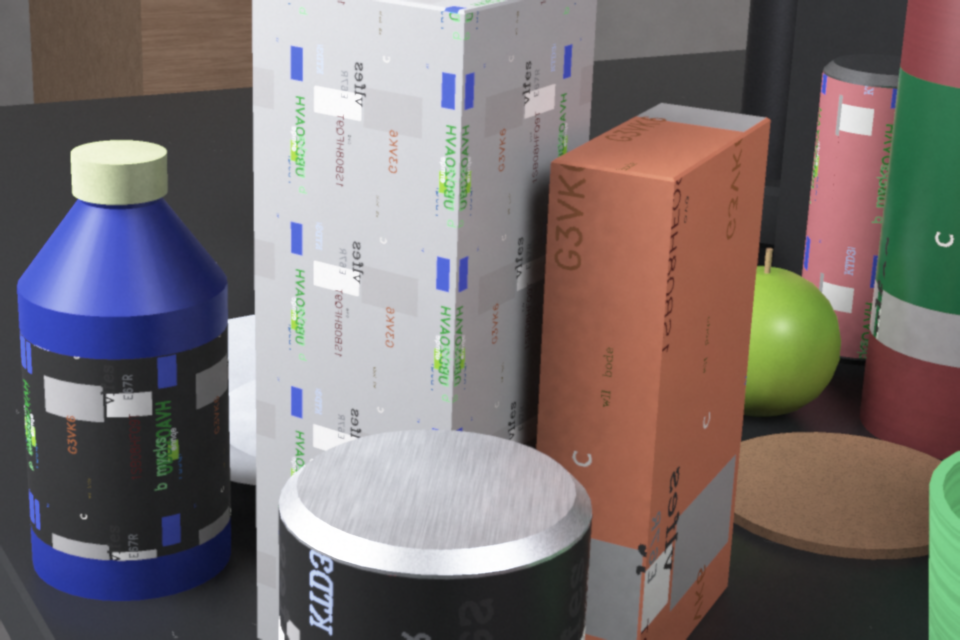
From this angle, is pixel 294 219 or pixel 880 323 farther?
pixel 880 323

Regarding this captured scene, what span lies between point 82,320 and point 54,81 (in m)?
1.744

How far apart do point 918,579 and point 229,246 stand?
17.79 inches

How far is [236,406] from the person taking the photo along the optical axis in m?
0.734

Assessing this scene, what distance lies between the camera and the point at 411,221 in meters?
0.488

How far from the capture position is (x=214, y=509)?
59.7 cm

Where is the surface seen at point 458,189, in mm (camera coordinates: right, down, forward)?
(-6, -35, 476)

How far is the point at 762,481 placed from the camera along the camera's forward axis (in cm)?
68.3

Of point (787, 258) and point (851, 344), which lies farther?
point (787, 258)

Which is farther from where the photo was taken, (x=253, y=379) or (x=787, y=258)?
(x=787, y=258)

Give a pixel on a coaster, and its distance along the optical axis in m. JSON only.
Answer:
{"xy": [836, 494], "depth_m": 0.675}

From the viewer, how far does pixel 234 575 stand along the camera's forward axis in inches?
23.89

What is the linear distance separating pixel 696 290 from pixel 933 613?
0.130 m

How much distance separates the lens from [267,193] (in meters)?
0.514

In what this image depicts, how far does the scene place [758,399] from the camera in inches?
28.72

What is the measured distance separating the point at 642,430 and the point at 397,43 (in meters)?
0.130

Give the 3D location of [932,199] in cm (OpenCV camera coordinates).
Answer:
(17.5, -4.7, 69.1)

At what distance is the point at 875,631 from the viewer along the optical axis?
586 millimetres
